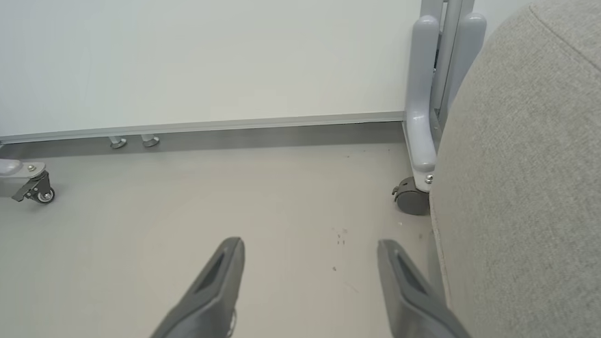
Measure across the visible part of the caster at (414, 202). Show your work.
True size ≈ 6.3 cm
Edge pixels: (398, 185), (425, 213)
Size in the image = sqrt((425 - 398)^2 + (213 - 185)^2) = 39 px
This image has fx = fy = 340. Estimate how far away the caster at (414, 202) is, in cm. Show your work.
Distance from the camera = focal length * true size / size in the image = 340 * 6.3 / 39 = 54.9 cm
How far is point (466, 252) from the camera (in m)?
0.264
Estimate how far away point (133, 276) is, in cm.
54.2
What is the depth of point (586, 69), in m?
0.181
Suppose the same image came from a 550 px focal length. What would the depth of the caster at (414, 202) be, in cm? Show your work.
Distance from the camera = focal length * true size / size in the image = 550 * 6.3 / 39 = 88.8 cm
